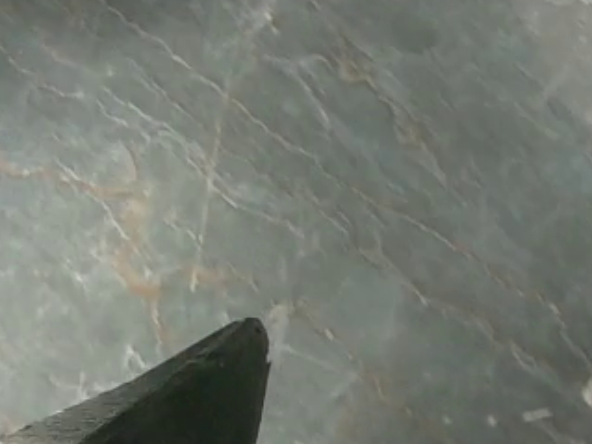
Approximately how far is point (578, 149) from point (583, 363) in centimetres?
6.3

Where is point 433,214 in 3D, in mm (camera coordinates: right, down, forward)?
(40, -2, 228)

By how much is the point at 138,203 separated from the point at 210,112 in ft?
0.105

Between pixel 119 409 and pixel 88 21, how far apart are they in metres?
0.161

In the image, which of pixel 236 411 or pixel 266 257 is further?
pixel 266 257

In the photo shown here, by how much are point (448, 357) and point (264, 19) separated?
0.360 feet

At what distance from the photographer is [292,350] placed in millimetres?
228

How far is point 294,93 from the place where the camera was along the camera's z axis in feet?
0.771

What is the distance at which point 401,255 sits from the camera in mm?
228

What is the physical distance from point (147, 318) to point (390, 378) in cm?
6.8

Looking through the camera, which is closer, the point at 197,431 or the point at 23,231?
the point at 197,431

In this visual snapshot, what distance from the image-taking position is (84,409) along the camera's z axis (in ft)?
0.354

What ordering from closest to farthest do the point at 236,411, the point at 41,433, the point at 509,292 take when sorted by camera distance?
the point at 41,433, the point at 236,411, the point at 509,292

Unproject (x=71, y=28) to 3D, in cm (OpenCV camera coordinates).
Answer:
(-6.0, -5.3, 24.1)

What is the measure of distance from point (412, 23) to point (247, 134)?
58mm

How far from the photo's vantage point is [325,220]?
231 millimetres

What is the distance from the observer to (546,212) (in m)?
0.226

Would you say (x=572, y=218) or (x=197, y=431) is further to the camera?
(x=572, y=218)

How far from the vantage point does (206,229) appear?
0.233 m

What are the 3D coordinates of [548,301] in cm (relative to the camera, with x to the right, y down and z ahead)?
(7.3, 2.3, 22.3)

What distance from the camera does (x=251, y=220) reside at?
23.2cm

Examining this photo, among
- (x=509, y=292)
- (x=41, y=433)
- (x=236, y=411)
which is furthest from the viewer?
(x=509, y=292)

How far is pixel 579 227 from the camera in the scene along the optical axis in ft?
0.736
